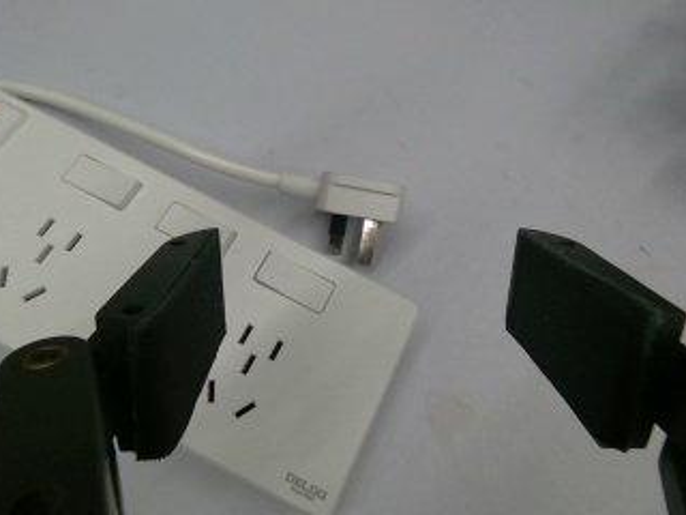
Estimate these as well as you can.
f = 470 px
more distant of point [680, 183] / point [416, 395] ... Point [680, 183].
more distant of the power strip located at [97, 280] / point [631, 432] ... The power strip located at [97, 280].
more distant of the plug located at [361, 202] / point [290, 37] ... Point [290, 37].
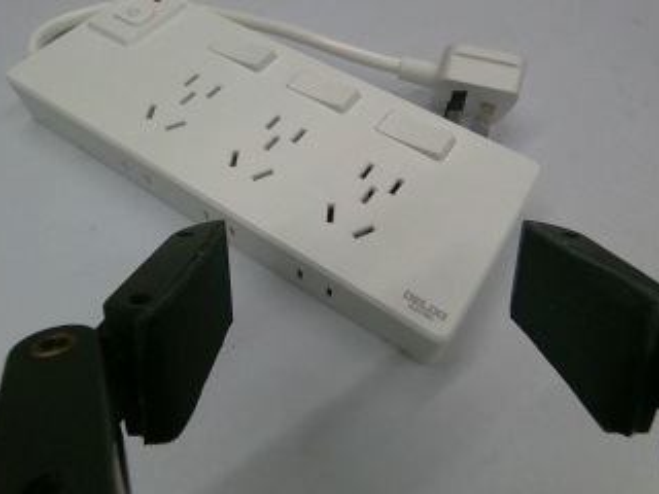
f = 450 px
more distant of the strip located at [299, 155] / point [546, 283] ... The strip located at [299, 155].
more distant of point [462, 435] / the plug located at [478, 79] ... The plug located at [478, 79].
